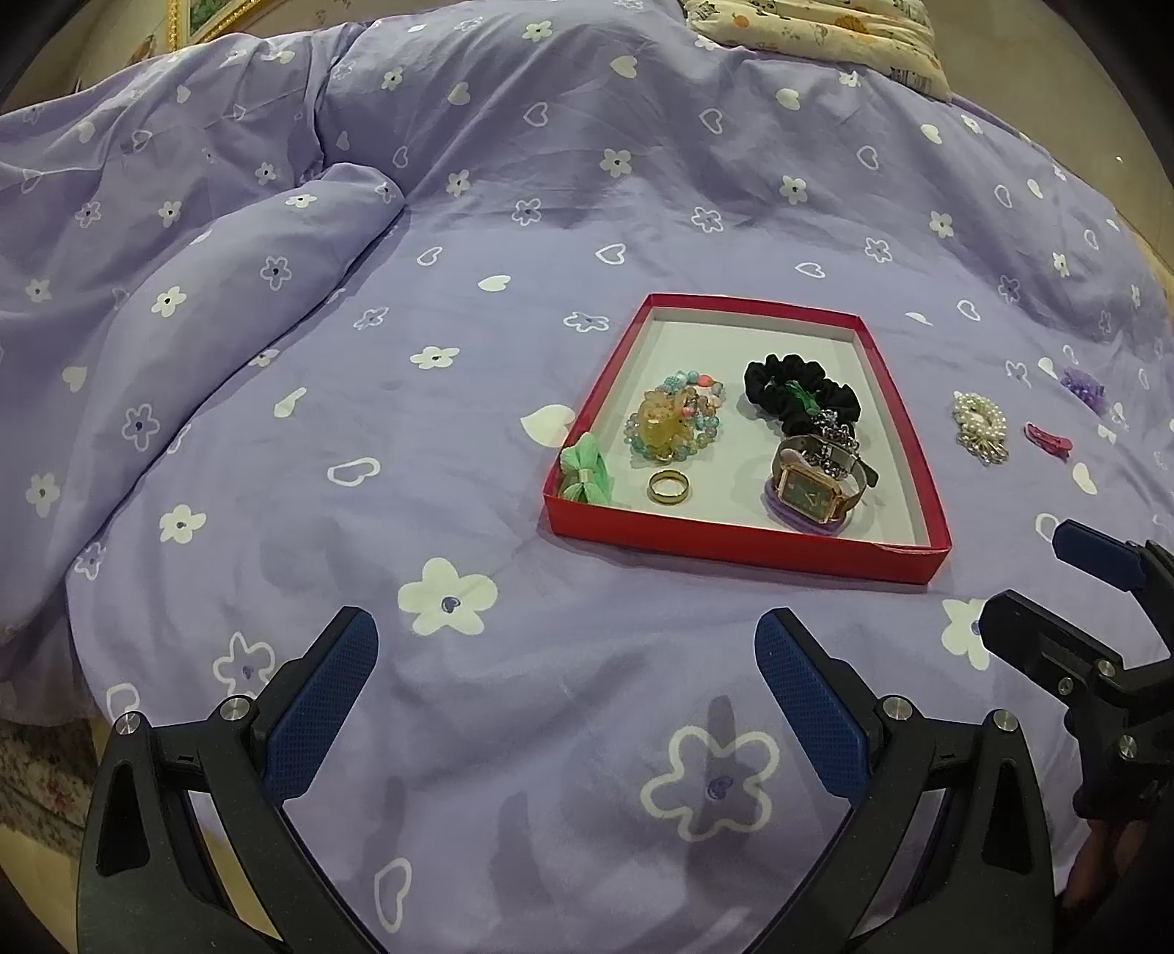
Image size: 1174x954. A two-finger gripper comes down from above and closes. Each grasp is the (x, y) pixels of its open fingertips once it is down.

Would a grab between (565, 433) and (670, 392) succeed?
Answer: No

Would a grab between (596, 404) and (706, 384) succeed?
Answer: No

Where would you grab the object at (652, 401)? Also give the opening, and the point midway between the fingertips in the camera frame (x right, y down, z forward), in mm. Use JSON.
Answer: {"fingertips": [[613, 429], [732, 416]], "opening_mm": 84, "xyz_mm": [71, -40, 287]}

